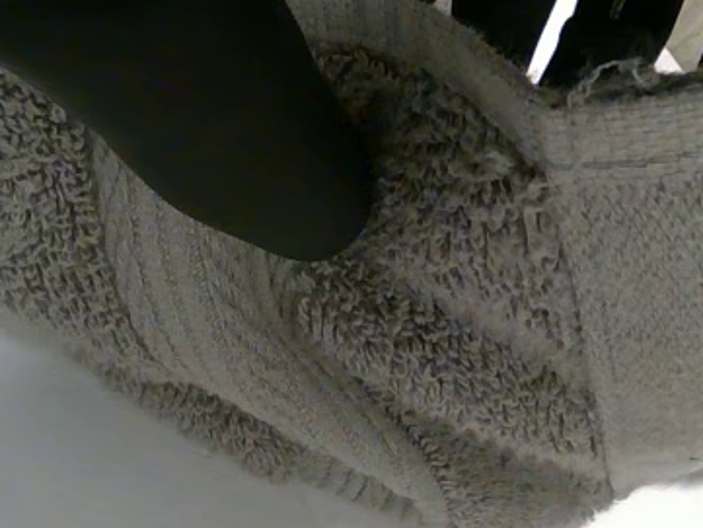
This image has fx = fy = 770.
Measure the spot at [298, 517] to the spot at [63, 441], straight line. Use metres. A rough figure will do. 0.05 meters
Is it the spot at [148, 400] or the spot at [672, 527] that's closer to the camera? the spot at [148, 400]
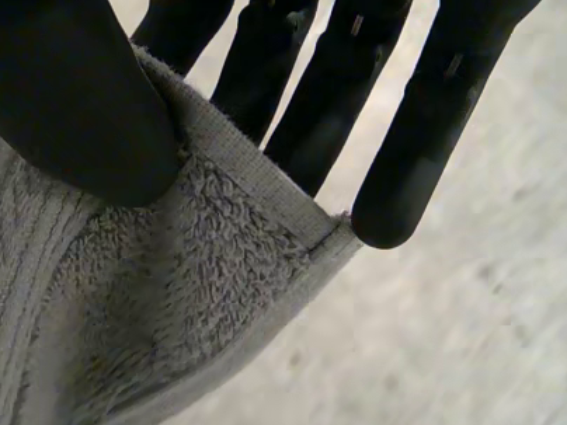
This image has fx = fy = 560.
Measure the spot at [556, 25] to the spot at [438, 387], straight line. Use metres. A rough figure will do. 0.61 meters
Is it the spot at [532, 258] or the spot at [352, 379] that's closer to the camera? the spot at [352, 379]
